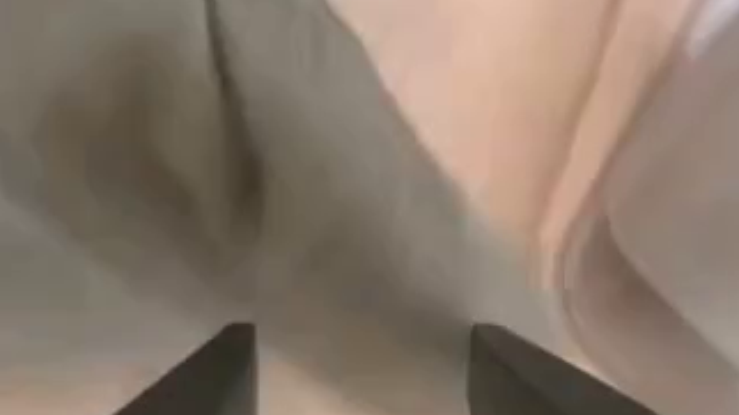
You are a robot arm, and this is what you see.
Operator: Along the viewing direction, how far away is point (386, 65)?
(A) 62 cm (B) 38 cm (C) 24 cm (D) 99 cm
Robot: (C)
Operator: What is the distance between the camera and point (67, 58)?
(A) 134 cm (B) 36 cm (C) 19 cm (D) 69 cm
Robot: (C)
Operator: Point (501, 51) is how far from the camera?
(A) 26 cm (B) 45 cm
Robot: (A)
